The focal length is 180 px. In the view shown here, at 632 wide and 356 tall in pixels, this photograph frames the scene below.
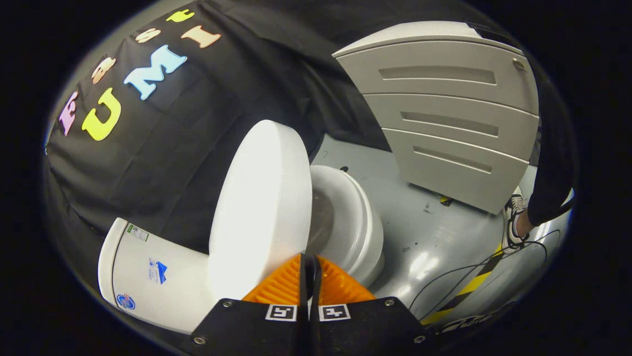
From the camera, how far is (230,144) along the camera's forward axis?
88.0 cm

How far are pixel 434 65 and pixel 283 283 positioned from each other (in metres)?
0.31

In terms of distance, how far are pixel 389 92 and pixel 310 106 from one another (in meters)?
0.86

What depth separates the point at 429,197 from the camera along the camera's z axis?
538 millimetres

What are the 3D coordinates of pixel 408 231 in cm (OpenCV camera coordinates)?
(30.1, 19.7, 51.5)

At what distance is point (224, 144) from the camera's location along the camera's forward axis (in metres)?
0.86

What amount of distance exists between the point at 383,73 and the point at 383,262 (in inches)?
21.36

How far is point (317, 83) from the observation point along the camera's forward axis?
0.91 meters

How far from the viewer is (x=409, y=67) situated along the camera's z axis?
195mm

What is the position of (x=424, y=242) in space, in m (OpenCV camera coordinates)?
(0.339, 0.227, 0.460)

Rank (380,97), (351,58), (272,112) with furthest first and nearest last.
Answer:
1. (272,112)
2. (380,97)
3. (351,58)

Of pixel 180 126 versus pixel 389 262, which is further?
pixel 180 126

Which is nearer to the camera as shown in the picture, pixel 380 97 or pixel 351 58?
pixel 351 58

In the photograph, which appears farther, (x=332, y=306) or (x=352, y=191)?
(x=352, y=191)

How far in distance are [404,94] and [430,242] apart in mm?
478

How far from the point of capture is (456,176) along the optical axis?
34.4 cm

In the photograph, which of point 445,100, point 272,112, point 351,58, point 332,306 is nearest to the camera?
point 332,306

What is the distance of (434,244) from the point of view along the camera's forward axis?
0.44m

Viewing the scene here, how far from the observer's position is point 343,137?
102.9 centimetres

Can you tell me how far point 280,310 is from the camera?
0.06 metres

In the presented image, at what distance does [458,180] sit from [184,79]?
1251mm

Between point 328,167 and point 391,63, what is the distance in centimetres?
24.1

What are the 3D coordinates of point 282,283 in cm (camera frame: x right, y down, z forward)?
(-2.0, 7.3, 9.2)
